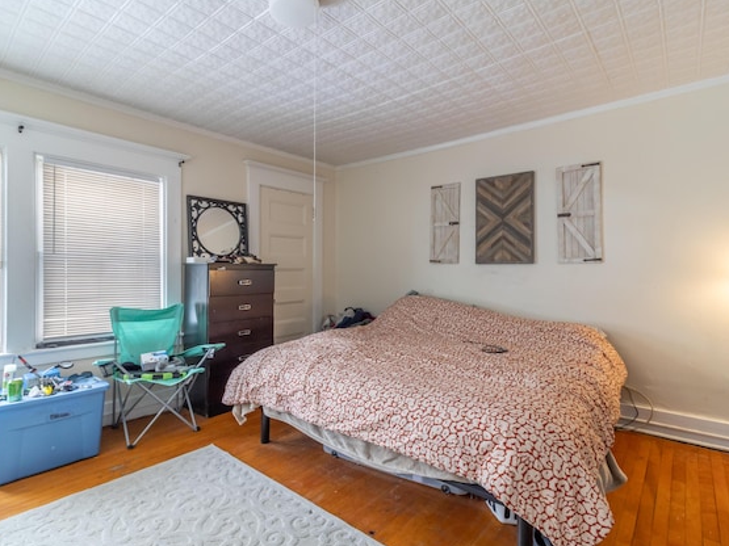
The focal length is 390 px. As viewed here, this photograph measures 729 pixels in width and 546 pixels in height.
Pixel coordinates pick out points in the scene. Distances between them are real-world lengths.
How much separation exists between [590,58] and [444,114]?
110 cm

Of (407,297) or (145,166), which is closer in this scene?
(145,166)

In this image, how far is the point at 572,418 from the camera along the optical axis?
1.65m

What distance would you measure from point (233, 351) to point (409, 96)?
2508 mm

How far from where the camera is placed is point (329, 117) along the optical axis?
130 inches

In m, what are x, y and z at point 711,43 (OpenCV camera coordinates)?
(1.99, -1.32, 2.34)

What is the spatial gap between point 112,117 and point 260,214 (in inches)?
59.4

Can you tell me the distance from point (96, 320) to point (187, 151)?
1632mm

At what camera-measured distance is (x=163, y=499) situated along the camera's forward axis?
77.2 inches

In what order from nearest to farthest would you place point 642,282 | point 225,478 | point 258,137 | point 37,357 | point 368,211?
point 225,478
point 37,357
point 642,282
point 258,137
point 368,211

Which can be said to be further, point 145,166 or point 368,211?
point 368,211

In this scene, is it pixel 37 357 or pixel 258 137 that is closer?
pixel 37 357

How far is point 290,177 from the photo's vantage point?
4.30 m

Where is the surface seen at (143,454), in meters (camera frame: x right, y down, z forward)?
(-1.44, 1.19, 2.43)

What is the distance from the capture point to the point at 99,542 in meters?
1.63

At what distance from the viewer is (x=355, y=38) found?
218 cm

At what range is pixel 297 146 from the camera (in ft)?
13.3

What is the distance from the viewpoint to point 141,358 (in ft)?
9.05

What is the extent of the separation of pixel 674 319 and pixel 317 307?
129 inches

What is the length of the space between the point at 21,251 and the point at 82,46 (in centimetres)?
140

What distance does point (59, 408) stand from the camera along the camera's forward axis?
2255 mm

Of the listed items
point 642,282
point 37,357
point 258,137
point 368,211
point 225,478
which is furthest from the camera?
point 368,211

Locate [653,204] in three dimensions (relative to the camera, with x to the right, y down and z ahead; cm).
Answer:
(213, -51, 298)
